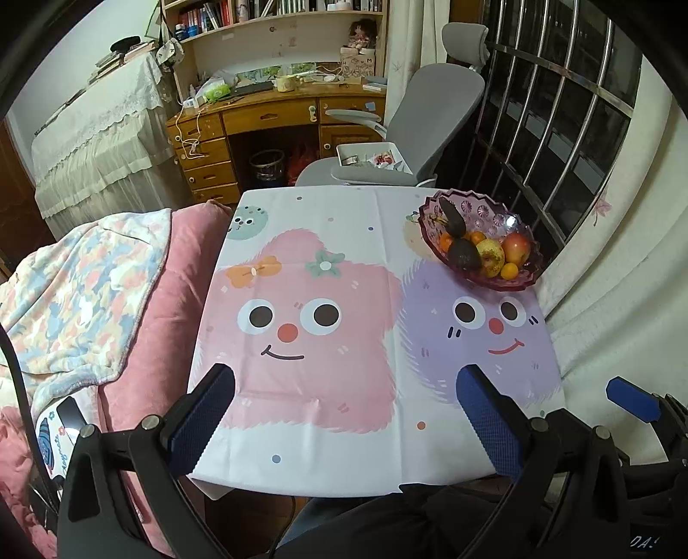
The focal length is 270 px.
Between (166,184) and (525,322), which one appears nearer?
(525,322)

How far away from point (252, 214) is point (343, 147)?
0.62m

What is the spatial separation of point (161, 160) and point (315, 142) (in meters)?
0.93

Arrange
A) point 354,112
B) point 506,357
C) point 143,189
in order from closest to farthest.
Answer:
1. point 506,357
2. point 354,112
3. point 143,189

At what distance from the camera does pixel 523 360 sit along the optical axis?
38.2 cm

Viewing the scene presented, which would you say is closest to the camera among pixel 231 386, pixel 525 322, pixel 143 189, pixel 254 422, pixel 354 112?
pixel 231 386

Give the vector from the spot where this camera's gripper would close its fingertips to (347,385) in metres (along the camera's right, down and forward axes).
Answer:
(0.007, 0.104, 0.245)

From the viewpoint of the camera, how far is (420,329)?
16.66 inches

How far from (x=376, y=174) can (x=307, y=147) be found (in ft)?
3.54

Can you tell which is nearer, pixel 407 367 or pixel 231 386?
pixel 231 386

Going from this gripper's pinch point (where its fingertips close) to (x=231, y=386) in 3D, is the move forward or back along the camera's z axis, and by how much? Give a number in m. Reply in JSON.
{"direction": "back", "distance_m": 0.024}

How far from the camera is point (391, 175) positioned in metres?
0.64

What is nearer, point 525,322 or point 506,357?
point 506,357

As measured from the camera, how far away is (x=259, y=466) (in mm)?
305

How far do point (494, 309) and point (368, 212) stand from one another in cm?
34.1

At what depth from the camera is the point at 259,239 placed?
0.54m

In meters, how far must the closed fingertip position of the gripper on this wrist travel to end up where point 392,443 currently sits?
0.27

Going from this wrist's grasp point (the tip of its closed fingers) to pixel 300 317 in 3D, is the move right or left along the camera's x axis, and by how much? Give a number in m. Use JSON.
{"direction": "left", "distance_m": 0.069}

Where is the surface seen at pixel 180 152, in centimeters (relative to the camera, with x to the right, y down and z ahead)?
(-90.4, -77.8, 112.2)

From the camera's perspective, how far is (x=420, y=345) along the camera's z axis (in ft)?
1.34

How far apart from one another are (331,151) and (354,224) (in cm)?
92.5

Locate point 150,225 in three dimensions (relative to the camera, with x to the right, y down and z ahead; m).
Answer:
(-0.693, -0.239, 0.752)

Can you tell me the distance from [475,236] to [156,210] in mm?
1694

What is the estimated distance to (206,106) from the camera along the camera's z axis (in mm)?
1016

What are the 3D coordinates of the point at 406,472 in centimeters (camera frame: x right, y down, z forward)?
(9.0, 25.3, 30.1)

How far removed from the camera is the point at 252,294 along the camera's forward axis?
1.518 feet

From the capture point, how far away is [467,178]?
36.49 inches
